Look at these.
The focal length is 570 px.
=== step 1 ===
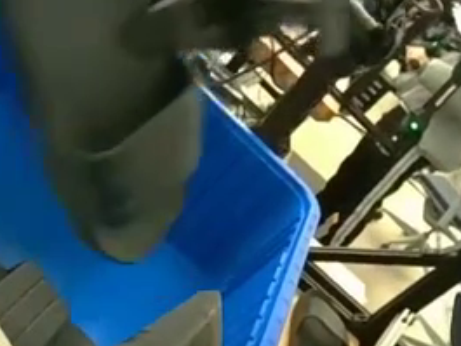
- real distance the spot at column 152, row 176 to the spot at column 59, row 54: 0.094 m
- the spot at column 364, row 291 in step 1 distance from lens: 1.055 m
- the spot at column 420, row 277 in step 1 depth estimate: 0.915 m
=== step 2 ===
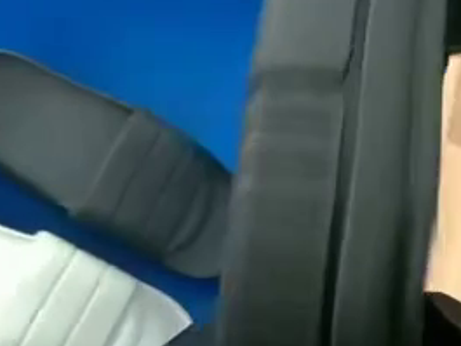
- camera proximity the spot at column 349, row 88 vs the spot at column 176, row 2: the spot at column 349, row 88
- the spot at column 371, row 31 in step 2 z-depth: 0.074 m
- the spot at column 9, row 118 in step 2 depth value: 0.436 m
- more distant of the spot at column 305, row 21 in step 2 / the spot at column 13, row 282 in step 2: the spot at column 13, row 282 in step 2
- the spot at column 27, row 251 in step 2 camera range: 0.388 m
